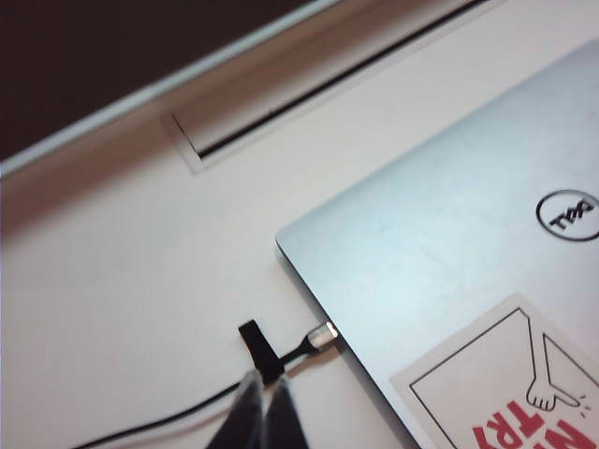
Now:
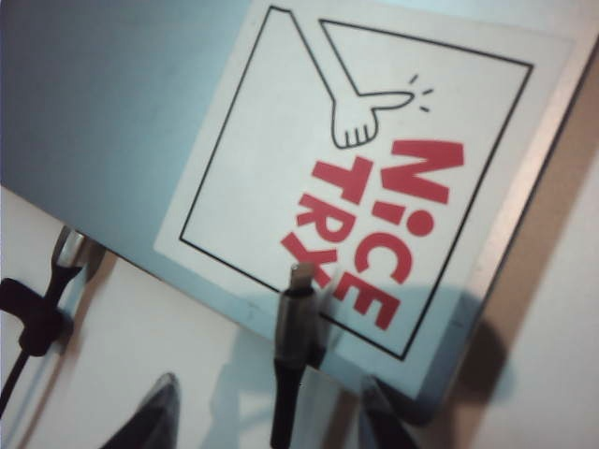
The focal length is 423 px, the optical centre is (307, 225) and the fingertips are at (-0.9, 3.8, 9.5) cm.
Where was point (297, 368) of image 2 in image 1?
out of view
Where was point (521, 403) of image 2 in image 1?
out of view
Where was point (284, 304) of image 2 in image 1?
out of view
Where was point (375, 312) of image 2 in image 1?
out of view
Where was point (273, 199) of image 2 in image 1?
[478, 403]
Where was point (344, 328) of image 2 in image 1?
out of view
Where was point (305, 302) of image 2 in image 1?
out of view
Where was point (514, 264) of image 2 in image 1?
out of view
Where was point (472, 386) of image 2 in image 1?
out of view
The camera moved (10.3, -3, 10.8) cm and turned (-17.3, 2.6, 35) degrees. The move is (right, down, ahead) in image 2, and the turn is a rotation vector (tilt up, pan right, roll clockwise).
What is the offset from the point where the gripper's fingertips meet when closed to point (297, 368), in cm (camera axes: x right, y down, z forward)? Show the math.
Same point in image 1: out of view, so can't triangulate
Depth by eye ≈ 10.7 cm
Right of the camera = (x - centre x) × depth / focal length = (297 - 307) × 10.7 / 423 = -0.3 cm
Down from the camera = (y - centre y) × depth / focal length = (368 - 225) × 10.7 / 423 = 3.6 cm
Offset = (right, down, depth) - fingertips = (-0.3, 3.6, 10.7) - (-0.9, 3.8, 9.5) = (0.6, -0.2, 1.2) cm
If I closed now, would that point be between the fingertips? maybe
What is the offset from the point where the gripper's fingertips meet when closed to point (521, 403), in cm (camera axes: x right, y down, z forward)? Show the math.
Same point in image 1: out of view, so can't triangulate
Depth by eye ≈ 10.9 cm
Right of the camera = (x - centre x) × depth / focal length = (521 - 307) × 10.9 / 423 = 5.5 cm
Down from the camera = (y - centre y) × depth / focal length = (403 - 225) × 10.9 / 423 = 4.6 cm
Offset = (right, down, depth) - fingertips = (5.5, 4.6, 10.9) - (-0.9, 3.8, 9.5) = (6.4, 0.8, 1.4) cm
If I closed now, would that point be between the fingertips? no
